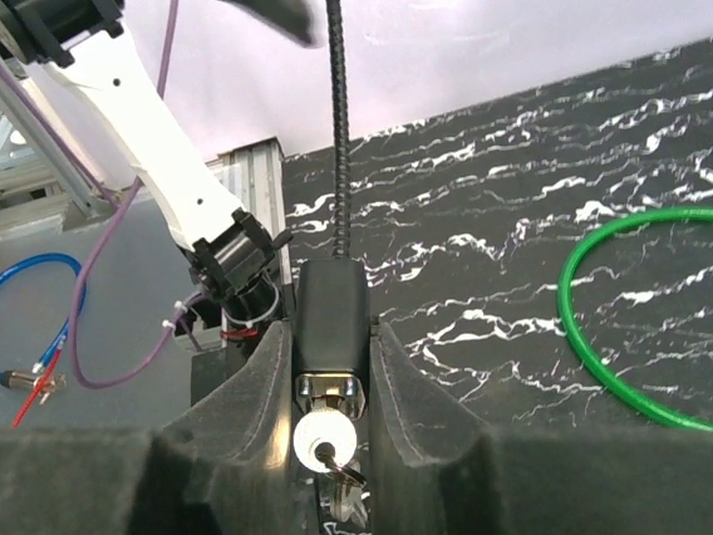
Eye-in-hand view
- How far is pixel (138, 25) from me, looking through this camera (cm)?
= 68.4
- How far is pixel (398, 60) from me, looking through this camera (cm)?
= 77.5
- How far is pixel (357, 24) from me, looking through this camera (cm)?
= 72.9
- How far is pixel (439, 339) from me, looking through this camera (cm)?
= 56.1
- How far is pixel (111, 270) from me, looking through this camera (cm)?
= 73.8
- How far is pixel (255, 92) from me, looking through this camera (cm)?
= 78.3
